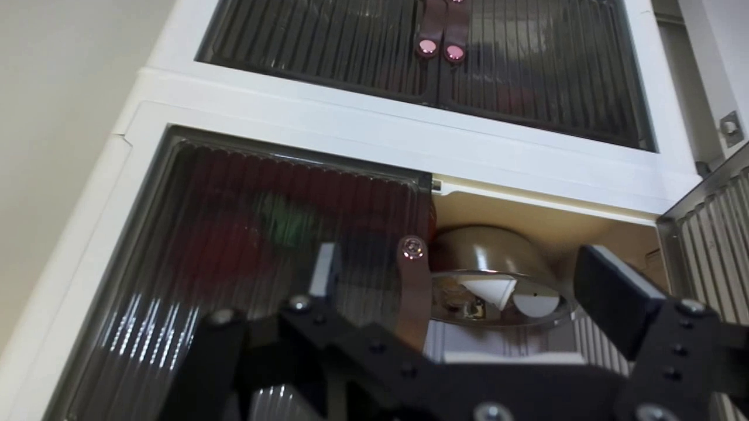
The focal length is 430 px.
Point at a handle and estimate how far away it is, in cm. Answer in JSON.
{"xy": [413, 287], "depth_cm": 27.4}
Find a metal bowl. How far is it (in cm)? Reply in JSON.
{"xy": [497, 251], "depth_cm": 41.5}
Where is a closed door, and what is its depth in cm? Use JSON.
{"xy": [263, 245], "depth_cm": 29.0}
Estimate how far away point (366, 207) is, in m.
0.31
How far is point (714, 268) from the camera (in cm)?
30.5
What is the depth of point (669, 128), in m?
0.38
